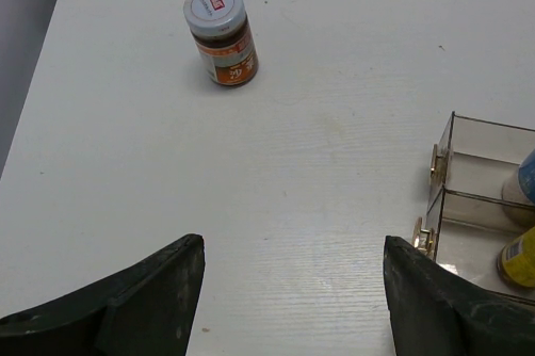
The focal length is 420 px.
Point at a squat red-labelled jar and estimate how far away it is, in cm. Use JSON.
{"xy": [215, 15], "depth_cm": 41.3}
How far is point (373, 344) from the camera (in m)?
0.371
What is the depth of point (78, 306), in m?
0.083
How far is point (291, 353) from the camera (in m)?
0.373
